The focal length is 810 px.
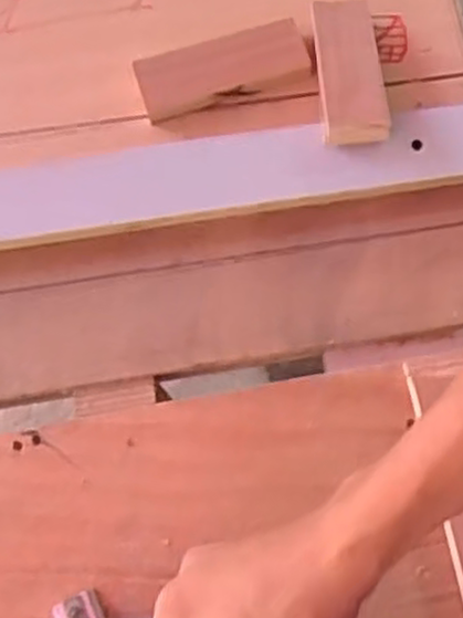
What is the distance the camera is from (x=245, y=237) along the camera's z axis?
1.809 feet

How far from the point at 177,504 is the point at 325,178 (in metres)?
0.230

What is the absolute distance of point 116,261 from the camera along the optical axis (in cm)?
55.3

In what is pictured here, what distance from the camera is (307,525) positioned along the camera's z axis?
15.21 inches

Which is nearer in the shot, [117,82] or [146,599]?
[146,599]

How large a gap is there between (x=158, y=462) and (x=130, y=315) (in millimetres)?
95

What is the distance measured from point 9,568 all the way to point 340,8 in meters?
0.430

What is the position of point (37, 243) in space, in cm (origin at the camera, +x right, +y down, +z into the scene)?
(-12.7, -4.5, 55.5)

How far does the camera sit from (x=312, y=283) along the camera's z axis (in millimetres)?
535

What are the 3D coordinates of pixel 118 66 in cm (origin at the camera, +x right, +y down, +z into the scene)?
(-8.3, -18.0, 60.1)

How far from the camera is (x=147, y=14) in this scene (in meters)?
0.607

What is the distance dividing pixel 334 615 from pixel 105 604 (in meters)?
0.183

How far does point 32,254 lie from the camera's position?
21.87 inches

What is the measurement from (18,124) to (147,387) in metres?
0.213

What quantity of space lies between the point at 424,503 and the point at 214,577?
0.360 ft

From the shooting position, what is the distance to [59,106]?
594 millimetres

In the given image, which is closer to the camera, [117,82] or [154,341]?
[154,341]

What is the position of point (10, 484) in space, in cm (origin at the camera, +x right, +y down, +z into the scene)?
(-13.2, 10.5, 52.6)

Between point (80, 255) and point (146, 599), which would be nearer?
point (146, 599)

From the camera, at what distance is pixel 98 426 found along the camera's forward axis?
1.733 ft

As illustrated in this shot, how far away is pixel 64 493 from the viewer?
20.47 inches
